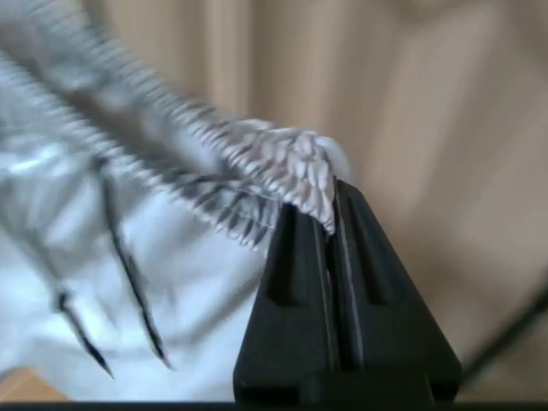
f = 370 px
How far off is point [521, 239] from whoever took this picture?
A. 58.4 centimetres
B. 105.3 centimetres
A
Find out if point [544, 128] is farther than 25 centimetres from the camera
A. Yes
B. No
A
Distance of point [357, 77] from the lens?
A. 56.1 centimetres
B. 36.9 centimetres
A
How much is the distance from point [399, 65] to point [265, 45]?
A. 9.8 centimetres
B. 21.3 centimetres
B
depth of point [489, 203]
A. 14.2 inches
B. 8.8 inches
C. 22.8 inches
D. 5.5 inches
C
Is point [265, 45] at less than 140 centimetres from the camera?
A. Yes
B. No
A
